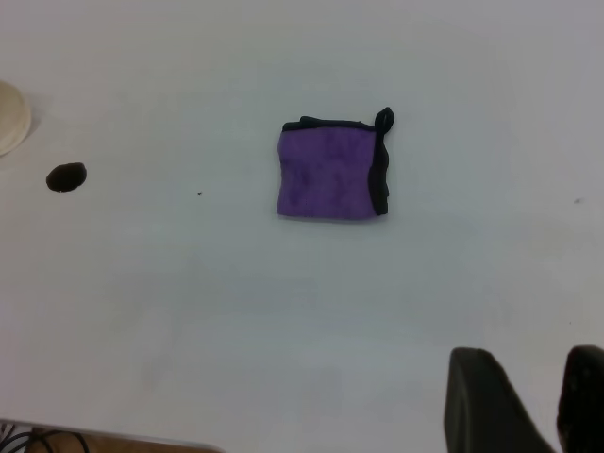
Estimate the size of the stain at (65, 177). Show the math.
Real span: about 4.4 cm
Opposite edges: (46, 177), (86, 177)
Apparent span = 86 - 46 = 40 px
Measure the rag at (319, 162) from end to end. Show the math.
Real span: about 11.2 cm
Opposite edges: (279, 162), (388, 164)
Apparent span = sqrt((388 - 279)^2 + (164 - 162)^2) = 109 px
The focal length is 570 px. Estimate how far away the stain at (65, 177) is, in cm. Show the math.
Distance from the camera = focal length * real span / apparent span = 570 * 4.4 / 40 = 62.7 cm
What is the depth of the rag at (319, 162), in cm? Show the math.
Distance from the camera = focal length * real span / apparent span = 570 * 11.2 / 109 = 58.6 cm
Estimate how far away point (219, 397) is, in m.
0.48
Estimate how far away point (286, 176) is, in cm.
59.1
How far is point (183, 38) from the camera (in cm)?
72.5
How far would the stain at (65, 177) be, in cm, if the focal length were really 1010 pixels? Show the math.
Distance from the camera = focal length * real span / apparent span = 1010 * 4.4 / 40 = 111.1 cm
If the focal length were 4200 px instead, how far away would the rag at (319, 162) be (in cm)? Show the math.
Distance from the camera = focal length * real span / apparent span = 4200 * 11.2 / 109 = 431.6 cm
